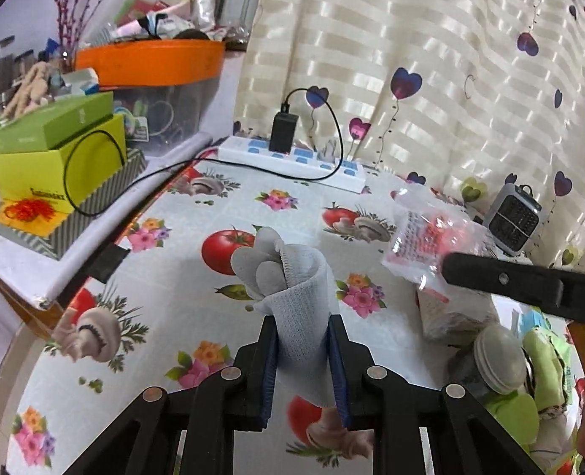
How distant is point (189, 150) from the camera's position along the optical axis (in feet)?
1.494

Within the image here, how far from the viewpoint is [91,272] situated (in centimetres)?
20.8

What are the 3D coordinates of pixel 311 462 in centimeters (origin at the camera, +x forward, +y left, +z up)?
(12.9, -1.2, -15.4)

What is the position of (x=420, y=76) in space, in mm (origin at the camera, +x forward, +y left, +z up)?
(373, -232, 304)

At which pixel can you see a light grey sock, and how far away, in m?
(297,289), 0.101 m

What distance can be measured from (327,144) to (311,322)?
0.486m

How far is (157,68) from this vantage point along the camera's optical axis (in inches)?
11.68

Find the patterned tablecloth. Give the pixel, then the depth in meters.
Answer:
(182, 289), 0.222 meters

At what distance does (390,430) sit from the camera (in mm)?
49

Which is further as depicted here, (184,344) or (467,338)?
(467,338)

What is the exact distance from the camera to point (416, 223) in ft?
0.423

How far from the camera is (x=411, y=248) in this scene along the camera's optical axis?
128 millimetres

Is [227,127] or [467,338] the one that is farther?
[227,127]

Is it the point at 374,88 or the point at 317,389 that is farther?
the point at 374,88

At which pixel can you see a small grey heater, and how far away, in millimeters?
[510, 217], 390 millimeters

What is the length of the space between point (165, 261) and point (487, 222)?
1.894 ft

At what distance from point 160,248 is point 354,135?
1.424ft

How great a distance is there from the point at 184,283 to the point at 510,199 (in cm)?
57.5

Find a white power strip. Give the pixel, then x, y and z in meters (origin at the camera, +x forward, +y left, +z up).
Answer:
(297, 156), at (0.436, -0.008, 0.140)

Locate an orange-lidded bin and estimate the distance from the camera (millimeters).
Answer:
[153,62], 287 millimeters

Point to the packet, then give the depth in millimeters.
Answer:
(432, 235), 129 millimeters

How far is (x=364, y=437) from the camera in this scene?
0.147 m

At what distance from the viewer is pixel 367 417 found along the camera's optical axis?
2.38 inches
